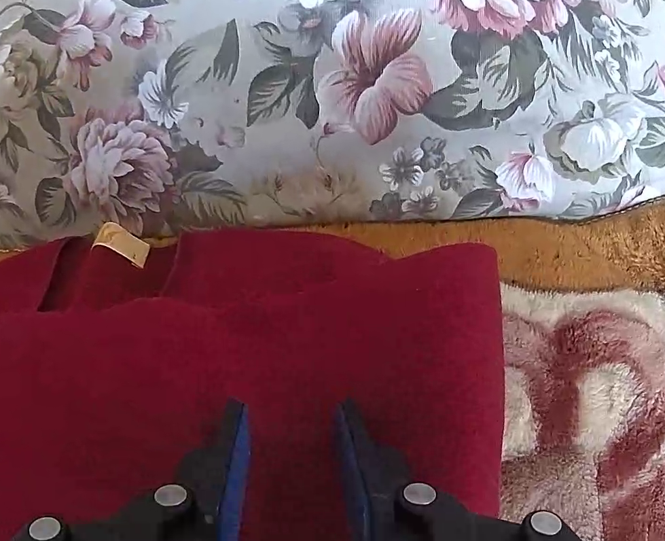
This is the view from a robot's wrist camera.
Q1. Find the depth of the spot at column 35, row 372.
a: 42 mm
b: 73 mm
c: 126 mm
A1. c

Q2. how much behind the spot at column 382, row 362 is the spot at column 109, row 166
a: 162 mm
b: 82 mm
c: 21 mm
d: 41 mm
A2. b

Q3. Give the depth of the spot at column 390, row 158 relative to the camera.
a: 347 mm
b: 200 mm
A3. b

